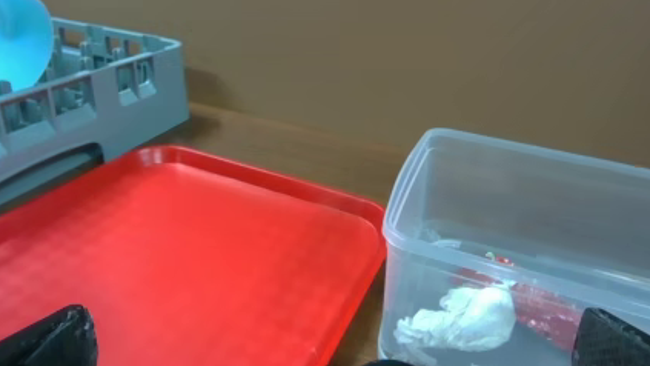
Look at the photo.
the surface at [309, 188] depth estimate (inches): 19.5
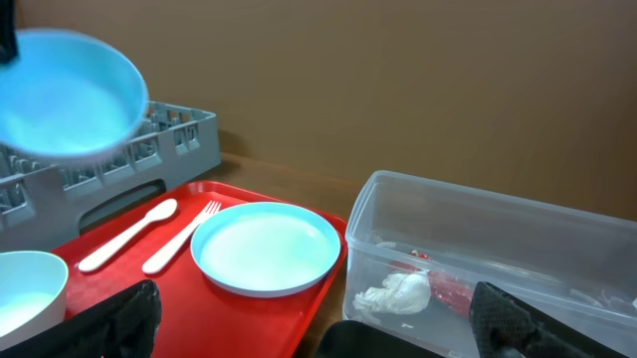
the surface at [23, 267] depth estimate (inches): 11.8
